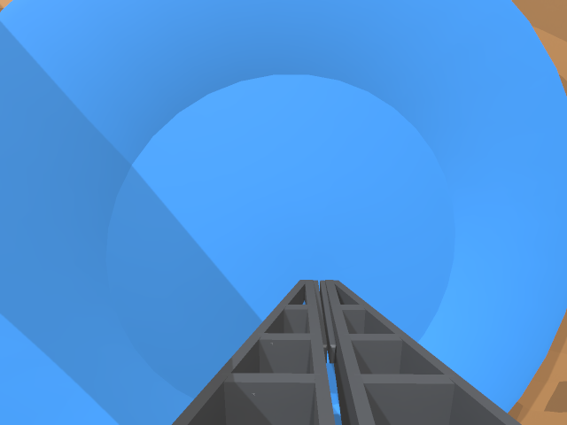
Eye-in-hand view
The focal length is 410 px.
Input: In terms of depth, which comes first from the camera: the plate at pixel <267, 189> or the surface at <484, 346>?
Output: the plate at pixel <267, 189>
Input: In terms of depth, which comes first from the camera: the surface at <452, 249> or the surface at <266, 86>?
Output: the surface at <266, 86>
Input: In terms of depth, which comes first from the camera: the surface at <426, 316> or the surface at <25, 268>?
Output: the surface at <25, 268>
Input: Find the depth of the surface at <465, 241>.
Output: roughly 15.6 cm
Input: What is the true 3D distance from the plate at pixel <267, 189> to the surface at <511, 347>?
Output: roughly 11.5 cm
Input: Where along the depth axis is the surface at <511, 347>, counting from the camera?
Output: roughly 16.2 cm
